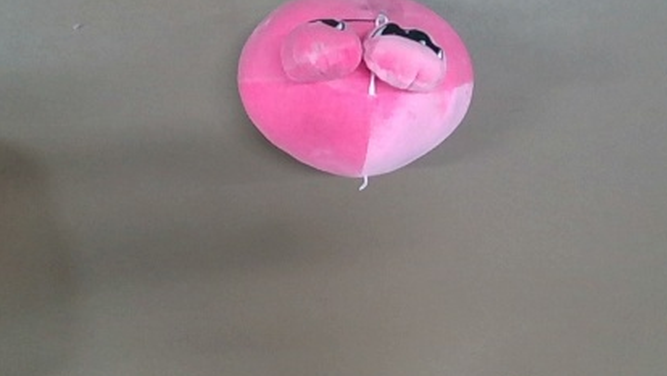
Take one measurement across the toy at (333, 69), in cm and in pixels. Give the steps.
Real size ≈ 17.5 cm
Opposite edges: (255, 30), (454, 130)
Apparent size = √((454 - 255)² + (130 - 30)²) = 223 px
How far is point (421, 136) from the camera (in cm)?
47.1
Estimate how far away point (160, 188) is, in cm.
60.2
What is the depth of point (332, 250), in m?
0.610
